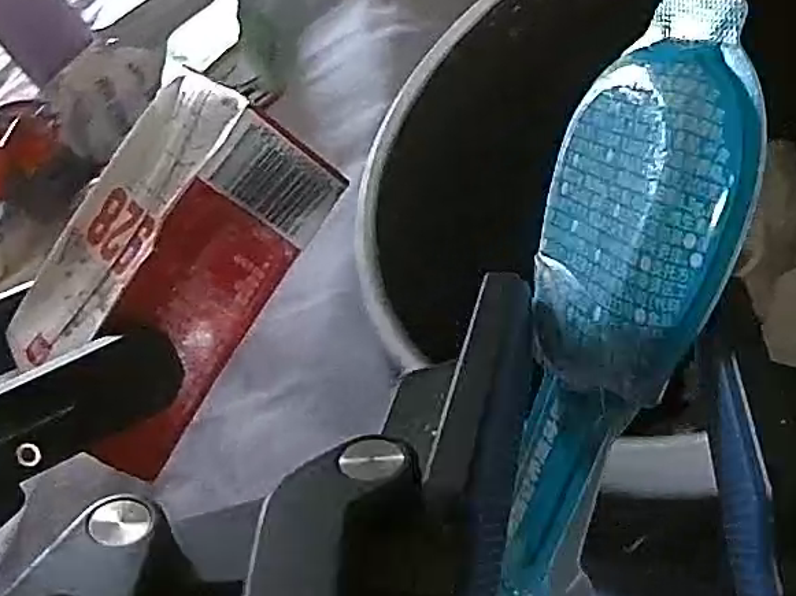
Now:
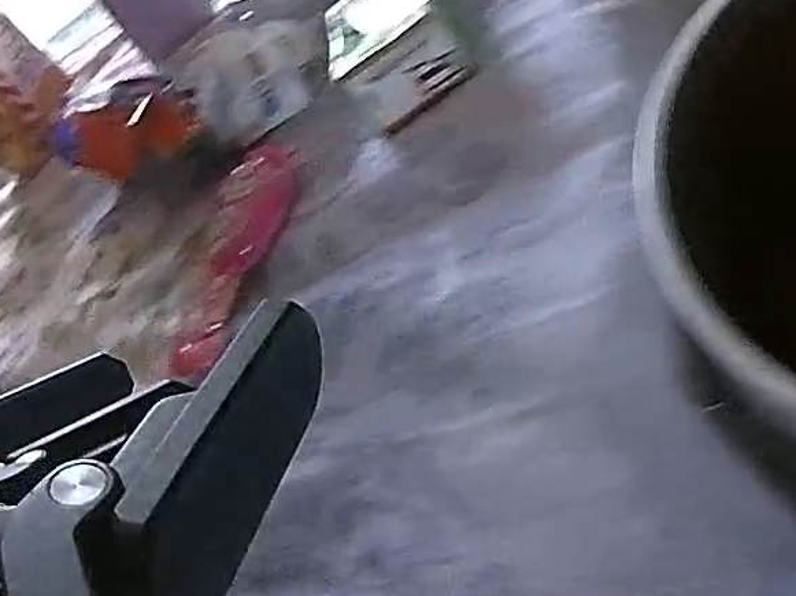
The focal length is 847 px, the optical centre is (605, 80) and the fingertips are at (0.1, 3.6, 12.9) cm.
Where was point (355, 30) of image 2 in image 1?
[181, 56]
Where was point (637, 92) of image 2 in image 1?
[385, 113]
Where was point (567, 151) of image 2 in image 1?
[334, 166]
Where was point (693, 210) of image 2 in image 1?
[414, 221]
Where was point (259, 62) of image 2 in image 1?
[110, 86]
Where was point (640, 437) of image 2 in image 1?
[350, 415]
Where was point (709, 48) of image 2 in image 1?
[447, 71]
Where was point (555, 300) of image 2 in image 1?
[303, 299]
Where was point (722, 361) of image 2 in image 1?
[390, 348]
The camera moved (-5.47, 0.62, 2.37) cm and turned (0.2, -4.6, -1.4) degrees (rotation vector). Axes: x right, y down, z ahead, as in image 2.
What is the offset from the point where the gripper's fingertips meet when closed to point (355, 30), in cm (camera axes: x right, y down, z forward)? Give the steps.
In image 1: (181, 56)
Lens distortion: too large to triangulate
Estimated depth ≈ 31.2 cm
Right of the camera ≈ -9.5 cm
Down from the camera ≈ -1.9 cm
Offset = (right, down, depth) − fingertips = (-9.5, -1.9, 31.2) − (0.1, 3.6, 12.9) = (-9.6, -5.5, 18.3) cm
Between the fingers? no
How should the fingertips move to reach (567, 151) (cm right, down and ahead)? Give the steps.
In image 1: (334, 166)
Lens distortion: too large to triangulate
Estimated depth ≈ 24.1 cm
Right of the camera = (x − centre x) × depth / focal length = (567 − 605) × 24.1 / 847 = -1.1 cm
Down from the camera = (y − centre y) × depth / focal length = (151 − 80) × 24.1 / 847 = 2.0 cm
Offset = (right, down, depth) − fingertips = (-1.1, 2.0, 24.1) − (0.1, 3.6, 12.9) = (-1.2, -1.6, 11.2) cm
Between the fingers? no
